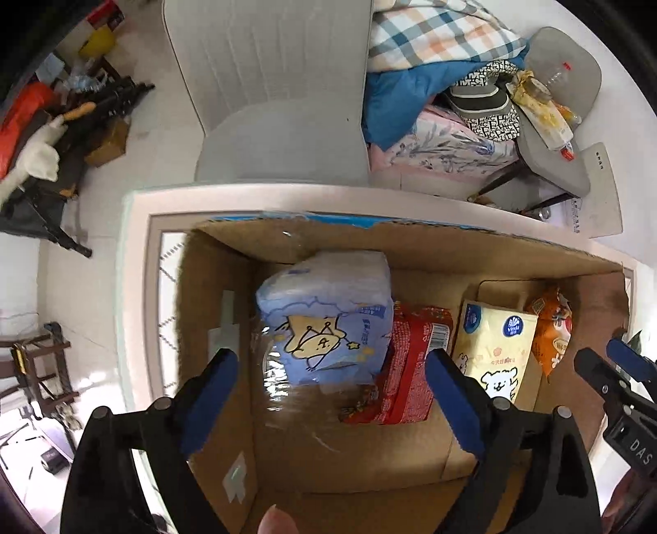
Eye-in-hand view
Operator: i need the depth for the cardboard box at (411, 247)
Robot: roughly 129 millimeters
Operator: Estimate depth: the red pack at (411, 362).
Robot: roughly 171 millimeters
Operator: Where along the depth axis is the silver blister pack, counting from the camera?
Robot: no silver blister pack visible
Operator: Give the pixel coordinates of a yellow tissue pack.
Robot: (493, 353)
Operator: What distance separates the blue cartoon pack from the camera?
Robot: roughly 127 millimeters
